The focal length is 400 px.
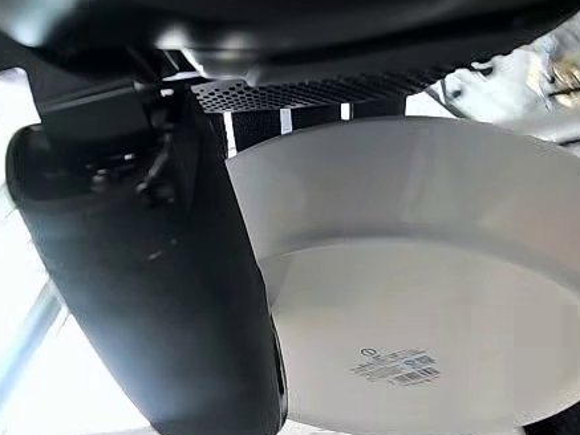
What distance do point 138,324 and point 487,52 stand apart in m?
0.066

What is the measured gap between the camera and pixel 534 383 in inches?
6.22

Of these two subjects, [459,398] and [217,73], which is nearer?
[217,73]

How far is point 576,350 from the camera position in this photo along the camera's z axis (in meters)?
0.138

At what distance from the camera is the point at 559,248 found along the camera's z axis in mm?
118

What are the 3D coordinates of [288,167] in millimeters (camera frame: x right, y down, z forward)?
(-1, -15, 118)

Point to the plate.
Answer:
(432,279)

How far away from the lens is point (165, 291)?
60mm

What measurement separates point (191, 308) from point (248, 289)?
0.012 metres

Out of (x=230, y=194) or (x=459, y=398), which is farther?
(x=459, y=398)

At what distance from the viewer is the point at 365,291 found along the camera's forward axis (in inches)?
5.10

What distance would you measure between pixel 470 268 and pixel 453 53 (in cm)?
7.6

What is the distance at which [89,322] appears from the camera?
62 millimetres

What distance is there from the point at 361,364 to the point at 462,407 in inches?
2.16

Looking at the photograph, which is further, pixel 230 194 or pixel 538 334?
pixel 538 334

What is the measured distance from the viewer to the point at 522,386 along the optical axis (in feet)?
0.531

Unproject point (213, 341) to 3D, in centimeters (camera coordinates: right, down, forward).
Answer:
(-1.3, 2.2, 6.8)

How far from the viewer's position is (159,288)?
0.195 ft
